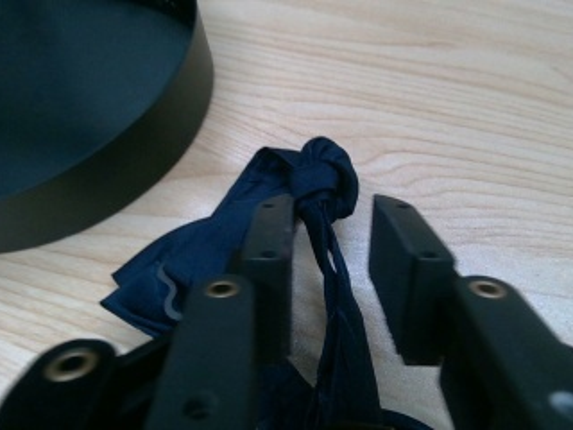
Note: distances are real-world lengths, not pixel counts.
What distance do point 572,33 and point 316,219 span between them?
173 mm

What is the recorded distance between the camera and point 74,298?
0.13 metres

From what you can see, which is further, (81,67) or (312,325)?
(81,67)

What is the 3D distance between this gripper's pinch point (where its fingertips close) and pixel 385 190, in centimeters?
4.1

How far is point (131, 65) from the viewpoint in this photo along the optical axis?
0.577 ft

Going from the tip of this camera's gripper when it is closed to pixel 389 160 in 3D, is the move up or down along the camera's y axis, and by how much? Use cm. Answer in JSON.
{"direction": "up", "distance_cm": 2.9}

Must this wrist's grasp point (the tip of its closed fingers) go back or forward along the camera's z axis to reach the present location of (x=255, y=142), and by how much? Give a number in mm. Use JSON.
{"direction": "forward", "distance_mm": 42}

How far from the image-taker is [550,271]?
0.12 meters

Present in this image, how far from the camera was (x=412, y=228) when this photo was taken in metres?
0.08

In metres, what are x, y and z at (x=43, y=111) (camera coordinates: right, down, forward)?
(-0.101, -0.043, 0.165)

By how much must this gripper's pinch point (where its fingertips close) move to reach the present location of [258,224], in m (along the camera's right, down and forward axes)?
(-0.019, -0.006, -0.024)

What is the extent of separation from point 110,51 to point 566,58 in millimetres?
208

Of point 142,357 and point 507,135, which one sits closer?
point 142,357

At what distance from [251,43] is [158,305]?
130 millimetres

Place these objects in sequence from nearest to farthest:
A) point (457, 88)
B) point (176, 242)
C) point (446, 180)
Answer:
point (176, 242) < point (446, 180) < point (457, 88)

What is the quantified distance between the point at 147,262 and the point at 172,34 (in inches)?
4.78

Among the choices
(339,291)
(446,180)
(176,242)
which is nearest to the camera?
(339,291)

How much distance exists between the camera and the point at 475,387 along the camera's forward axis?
60mm

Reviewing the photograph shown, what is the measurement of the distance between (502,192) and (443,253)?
82mm

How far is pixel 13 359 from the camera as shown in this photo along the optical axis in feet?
0.39

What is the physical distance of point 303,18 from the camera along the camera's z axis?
0.19 meters

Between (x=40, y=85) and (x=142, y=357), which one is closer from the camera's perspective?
(x=142, y=357)

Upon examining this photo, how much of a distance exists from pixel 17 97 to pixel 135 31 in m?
0.06

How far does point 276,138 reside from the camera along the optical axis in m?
0.15

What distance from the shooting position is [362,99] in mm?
162

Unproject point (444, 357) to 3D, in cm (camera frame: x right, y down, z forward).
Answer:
(3.1, 2.7, 7.3)

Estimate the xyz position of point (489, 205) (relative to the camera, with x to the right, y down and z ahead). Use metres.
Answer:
(0.073, -0.004, 0.137)
